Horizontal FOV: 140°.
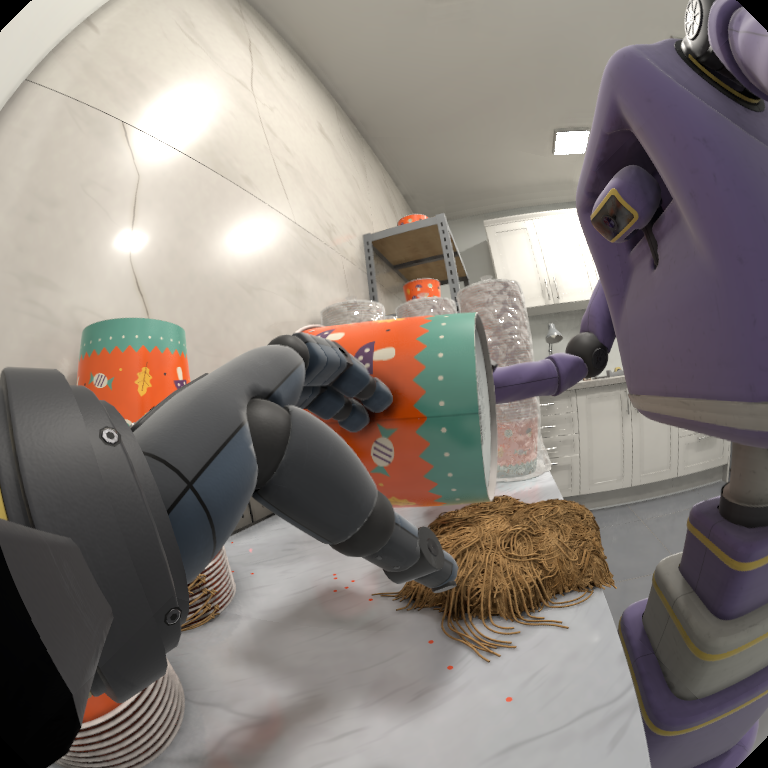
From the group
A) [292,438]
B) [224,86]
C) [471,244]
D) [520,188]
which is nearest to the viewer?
[292,438]

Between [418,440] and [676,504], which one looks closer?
[418,440]

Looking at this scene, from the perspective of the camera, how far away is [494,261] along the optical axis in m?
2.198

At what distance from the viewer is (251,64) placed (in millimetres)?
582

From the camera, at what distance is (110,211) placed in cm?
31.5

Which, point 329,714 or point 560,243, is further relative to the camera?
point 560,243

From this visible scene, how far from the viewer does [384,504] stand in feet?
0.292

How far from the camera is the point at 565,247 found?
6.528 feet

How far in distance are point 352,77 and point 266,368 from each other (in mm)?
1813

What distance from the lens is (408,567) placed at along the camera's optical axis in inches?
3.61

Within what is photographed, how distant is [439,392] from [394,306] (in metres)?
1.496

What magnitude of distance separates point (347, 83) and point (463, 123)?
75.6cm

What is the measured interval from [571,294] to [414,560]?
2.452m

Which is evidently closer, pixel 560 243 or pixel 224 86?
pixel 224 86

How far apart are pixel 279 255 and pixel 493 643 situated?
88.0 cm

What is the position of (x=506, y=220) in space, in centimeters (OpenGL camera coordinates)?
(97.7, 130.4, -214.1)

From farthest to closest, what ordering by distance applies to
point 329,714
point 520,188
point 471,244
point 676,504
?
point 471,244 > point 520,188 > point 676,504 > point 329,714

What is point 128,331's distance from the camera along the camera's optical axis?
0.245 meters

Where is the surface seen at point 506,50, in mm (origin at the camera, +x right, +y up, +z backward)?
(601, 1636, -820)

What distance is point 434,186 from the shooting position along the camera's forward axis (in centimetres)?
210.9

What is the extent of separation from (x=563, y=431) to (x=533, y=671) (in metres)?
1.952

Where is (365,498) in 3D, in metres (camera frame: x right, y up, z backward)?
(-0.005, -0.031, -0.080)

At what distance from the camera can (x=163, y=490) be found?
0.041 m
